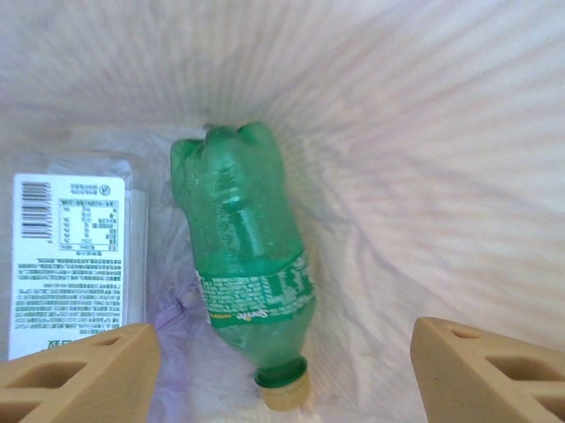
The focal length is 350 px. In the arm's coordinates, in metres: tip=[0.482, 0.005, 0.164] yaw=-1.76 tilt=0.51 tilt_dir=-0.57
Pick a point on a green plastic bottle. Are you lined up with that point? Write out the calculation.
Green plastic bottle: pixel (247, 264)
Where the gripper would land: (249, 281)
Offset right in the image ≈ -0.002 m
Offset up in the image ≈ 0.008 m
Image right, in the arm's axes = (cos(yaw), sin(yaw)) = (cos(-1.76), sin(-1.76)) = (-0.188, -0.982)
Image up, in the arm's axes = (-sin(yaw), cos(yaw)) = (0.982, -0.188)
Move = offset right × image right + offset up × image up = -0.002 × (-0.188, -0.982) + 0.008 × (0.982, -0.188) = (0.008, 0.000) m
Goal = tip + move = (0.482, 0.005) + (0.008, 0.000) = (0.490, 0.005) m
Distance to move = √(0.008² + 0.000²) = 0.008 m
Lined up (within 0.02 m)? 0.008 < 0.02, so yes
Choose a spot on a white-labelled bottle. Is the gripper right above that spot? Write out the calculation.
White-labelled bottle: pixel (75, 256)
Where the gripper would land: (249, 281)
Offset right in the image ≈ -0.087 m
Offset up in the image ≈ 0.011 m
Image right, in the arm's axes = (cos(yaw), sin(yaw)) = (cos(-1.76), sin(-1.76)) = (-0.188, -0.982)
Image up, in the arm's axes = (-sin(yaw), cos(yaw)) = (0.982, -0.188)
Move = offset right × image right + offset up × image up = -0.087 × (-0.188, -0.982) + 0.011 × (0.982, -0.188) = (0.027, 0.083) m
Goal = tip + move = (0.482, 0.005) + (0.027, 0.083) = (0.509, 0.088) m
Distance to move = √(0.027² + 0.083²) = 0.087 m
Lined up (within 0.02 m)? 0.087 ≥ 0.02, so no
